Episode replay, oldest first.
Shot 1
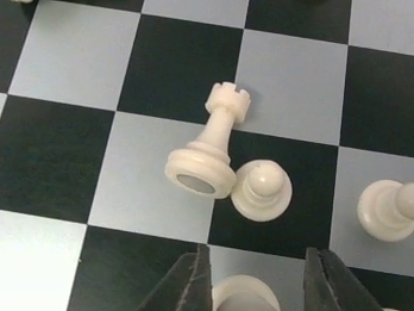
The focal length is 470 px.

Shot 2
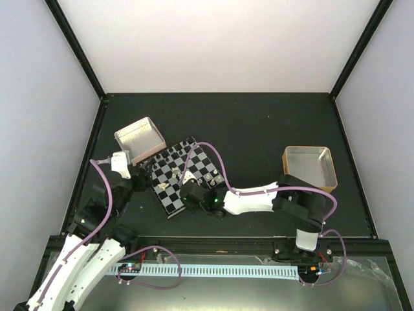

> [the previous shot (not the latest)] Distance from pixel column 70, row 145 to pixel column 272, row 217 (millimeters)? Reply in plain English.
Around 58 mm.
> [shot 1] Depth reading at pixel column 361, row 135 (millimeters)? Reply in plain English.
It's roughly 128 mm from the lens.
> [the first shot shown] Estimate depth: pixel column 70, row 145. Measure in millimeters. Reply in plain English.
I'd say 131 mm.
